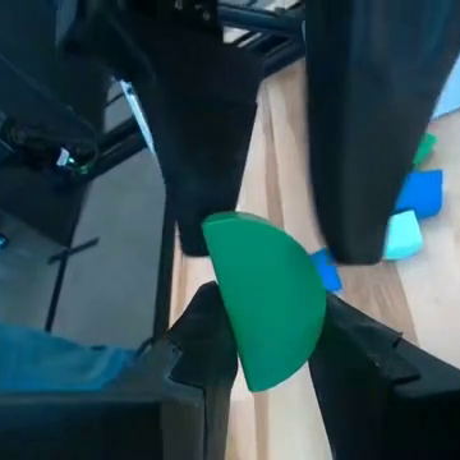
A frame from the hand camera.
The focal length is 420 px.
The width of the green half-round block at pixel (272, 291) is 2 centimetres.
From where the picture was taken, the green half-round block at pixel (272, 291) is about 9 centimetres away.
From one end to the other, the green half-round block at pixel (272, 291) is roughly 4 centimetres.
